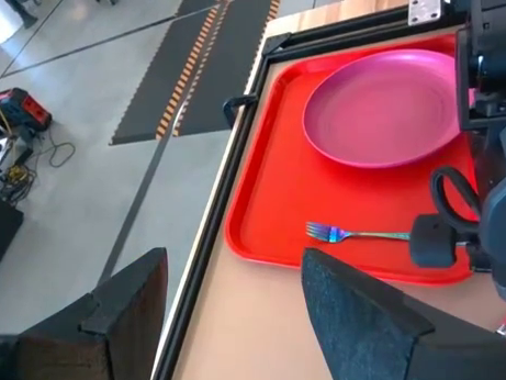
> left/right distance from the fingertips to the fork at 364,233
215 mm to the right
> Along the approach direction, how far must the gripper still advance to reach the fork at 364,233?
356 mm
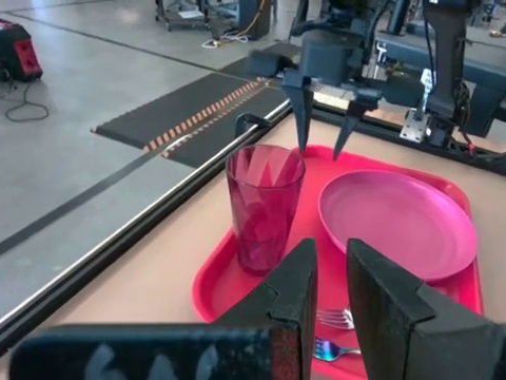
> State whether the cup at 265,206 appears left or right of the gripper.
left
